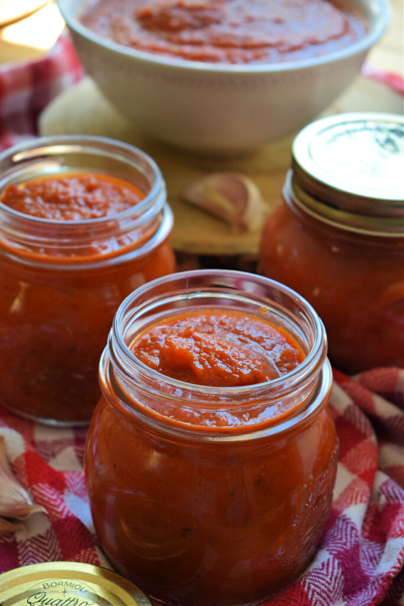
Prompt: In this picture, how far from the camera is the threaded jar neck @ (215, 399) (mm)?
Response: 313 millimetres

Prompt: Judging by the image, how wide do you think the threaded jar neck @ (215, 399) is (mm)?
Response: 68 millimetres

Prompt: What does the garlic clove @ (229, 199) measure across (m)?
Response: 0.02 metres

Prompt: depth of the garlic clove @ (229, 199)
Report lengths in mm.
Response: 496 millimetres

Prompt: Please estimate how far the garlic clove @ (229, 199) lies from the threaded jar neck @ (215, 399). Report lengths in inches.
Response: 8 inches

